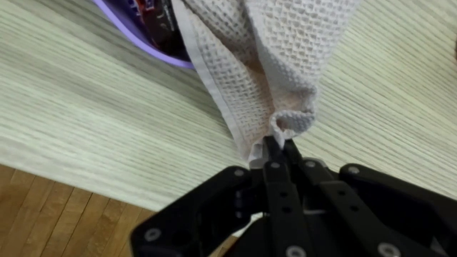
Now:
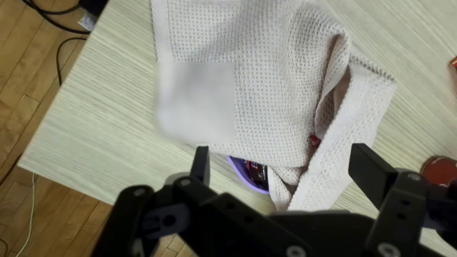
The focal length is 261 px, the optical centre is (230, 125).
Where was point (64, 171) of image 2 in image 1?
out of view
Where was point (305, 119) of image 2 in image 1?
out of view
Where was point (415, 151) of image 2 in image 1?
[446, 10]
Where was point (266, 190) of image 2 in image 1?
[186, 61]
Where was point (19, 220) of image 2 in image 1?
out of view
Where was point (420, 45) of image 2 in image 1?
out of view
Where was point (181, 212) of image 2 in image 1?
on the gripper
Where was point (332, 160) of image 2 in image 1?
out of view
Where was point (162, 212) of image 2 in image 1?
on the gripper
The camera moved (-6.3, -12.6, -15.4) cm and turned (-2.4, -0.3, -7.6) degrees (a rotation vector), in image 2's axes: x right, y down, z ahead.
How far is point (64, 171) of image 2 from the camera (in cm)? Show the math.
Same point in image 1: out of view, so can't triangulate
Depth ≈ 28.5 cm
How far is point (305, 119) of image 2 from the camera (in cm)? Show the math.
Same point in image 1: out of view, so can't triangulate
Depth ≈ 28.5 cm
